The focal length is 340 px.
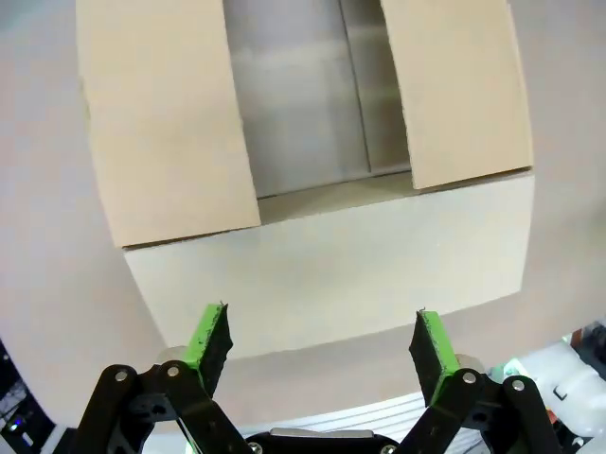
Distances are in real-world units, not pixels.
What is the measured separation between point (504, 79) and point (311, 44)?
0.183 meters

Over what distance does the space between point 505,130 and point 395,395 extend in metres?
0.374

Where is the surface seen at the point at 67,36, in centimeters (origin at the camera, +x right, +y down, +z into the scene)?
(-27.0, -22.4, 27.9)

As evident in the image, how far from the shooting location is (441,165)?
233 mm

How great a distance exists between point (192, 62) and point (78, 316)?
0.353 metres

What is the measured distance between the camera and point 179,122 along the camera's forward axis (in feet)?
0.736

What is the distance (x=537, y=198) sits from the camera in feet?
1.201

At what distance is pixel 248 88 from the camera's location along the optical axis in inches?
12.27

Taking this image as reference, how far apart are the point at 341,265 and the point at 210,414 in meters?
0.192

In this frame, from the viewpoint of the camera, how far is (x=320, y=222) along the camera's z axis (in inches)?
9.82

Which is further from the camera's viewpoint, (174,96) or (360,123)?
(360,123)

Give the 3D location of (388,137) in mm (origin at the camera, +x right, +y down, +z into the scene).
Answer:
(86, -96, 332)

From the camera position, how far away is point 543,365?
1.720 feet

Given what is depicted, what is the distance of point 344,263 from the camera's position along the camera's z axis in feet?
0.856

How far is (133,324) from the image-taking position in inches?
14.89

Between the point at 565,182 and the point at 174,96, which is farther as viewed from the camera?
the point at 565,182

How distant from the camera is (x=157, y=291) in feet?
0.839

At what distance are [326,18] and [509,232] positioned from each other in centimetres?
26.7

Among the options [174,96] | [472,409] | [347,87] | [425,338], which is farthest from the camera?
[347,87]

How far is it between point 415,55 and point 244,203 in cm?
16.1

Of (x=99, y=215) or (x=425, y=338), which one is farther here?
(x=99, y=215)

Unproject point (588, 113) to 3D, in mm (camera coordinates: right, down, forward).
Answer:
(394, -164, 337)

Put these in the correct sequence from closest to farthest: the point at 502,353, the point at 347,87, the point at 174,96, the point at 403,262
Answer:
the point at 174,96 < the point at 403,262 < the point at 347,87 < the point at 502,353
